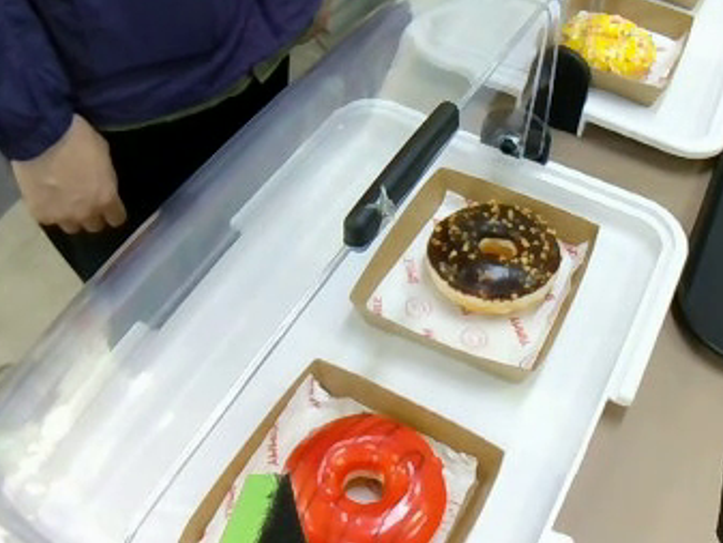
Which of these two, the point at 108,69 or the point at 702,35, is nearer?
the point at 108,69

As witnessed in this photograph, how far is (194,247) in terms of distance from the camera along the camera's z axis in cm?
51.8

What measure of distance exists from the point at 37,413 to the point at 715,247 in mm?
502

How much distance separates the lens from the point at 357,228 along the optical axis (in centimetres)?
31.3

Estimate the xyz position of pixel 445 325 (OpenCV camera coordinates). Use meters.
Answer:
(0.055, 0.036, 0.517)

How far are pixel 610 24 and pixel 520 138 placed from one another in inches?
9.49

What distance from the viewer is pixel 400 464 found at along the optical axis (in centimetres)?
41.5

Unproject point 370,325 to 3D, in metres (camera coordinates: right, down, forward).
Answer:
(0.005, 0.036, 0.521)

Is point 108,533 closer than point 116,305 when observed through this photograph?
Yes

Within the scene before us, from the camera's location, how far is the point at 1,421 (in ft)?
1.39

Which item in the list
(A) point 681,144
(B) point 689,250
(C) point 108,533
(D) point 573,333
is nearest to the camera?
(C) point 108,533

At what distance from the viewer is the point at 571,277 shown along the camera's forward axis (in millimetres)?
530

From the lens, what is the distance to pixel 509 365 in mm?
478

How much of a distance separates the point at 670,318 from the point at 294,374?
26.7cm

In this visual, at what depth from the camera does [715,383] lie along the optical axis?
1.611ft

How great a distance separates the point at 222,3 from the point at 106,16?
101 mm

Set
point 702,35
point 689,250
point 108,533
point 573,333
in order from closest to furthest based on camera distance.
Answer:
point 108,533, point 573,333, point 689,250, point 702,35

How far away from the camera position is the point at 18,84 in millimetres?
529

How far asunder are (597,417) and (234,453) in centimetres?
21.9

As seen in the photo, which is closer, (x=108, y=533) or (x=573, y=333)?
(x=108, y=533)

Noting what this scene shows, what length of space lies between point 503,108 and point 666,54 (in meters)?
0.26

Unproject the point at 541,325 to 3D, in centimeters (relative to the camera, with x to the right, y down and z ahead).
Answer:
(12.0, 3.7, 51.2)

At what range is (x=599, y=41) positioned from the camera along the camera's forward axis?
26.76 inches
